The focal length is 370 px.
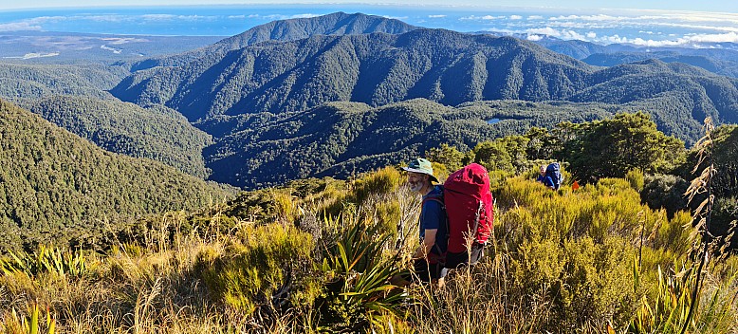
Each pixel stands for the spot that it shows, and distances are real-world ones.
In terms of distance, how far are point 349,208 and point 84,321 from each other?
1.97 metres

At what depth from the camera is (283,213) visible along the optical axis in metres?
3.64

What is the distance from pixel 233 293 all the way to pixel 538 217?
2273 mm

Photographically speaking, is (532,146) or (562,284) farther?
(532,146)

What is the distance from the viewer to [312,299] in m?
2.05

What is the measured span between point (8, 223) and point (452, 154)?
89.5m

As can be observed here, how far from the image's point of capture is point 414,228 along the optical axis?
9.23ft

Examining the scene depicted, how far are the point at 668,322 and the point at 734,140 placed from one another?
9568mm

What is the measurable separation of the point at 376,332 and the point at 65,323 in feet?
6.37

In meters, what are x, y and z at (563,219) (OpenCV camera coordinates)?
(1.50, 0.40, 2.87)

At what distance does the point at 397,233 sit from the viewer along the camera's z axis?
291cm

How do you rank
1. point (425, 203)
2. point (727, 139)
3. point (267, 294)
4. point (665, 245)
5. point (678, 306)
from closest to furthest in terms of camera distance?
point (678, 306), point (267, 294), point (425, 203), point (665, 245), point (727, 139)

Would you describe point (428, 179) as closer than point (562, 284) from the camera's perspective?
No

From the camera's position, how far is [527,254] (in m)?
2.19

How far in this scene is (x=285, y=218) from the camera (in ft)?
11.5

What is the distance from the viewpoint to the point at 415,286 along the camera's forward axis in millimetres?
2375

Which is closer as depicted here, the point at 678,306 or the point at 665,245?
the point at 678,306

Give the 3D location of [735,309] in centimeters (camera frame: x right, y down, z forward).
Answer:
(178, 69, 181)

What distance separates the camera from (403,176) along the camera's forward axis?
17.0ft

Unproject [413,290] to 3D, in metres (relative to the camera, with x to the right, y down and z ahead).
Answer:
(0.27, 0.75, 2.26)

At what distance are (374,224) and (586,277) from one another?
1.43 m

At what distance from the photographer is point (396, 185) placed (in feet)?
16.0

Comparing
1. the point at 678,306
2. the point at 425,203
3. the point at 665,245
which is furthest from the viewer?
the point at 665,245
